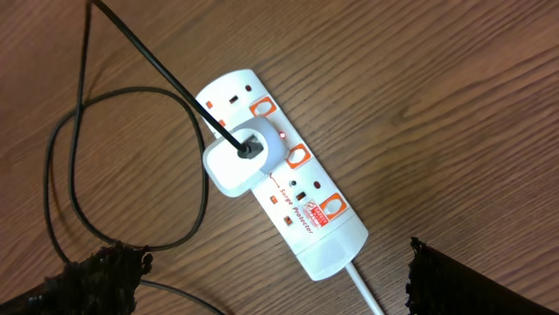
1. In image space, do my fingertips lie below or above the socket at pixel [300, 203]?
below
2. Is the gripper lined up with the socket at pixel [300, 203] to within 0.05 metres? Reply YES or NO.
NO
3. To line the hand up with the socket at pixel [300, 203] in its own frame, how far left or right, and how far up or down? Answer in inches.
right by 0.8 inches; down by 2.8 inches
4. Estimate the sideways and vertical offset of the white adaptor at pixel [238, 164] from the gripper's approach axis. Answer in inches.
left by 1.3 inches; down by 1.1 inches
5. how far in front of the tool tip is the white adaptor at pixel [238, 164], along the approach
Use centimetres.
about 13.2 centimetres
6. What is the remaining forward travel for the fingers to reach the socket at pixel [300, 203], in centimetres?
about 13.8 centimetres
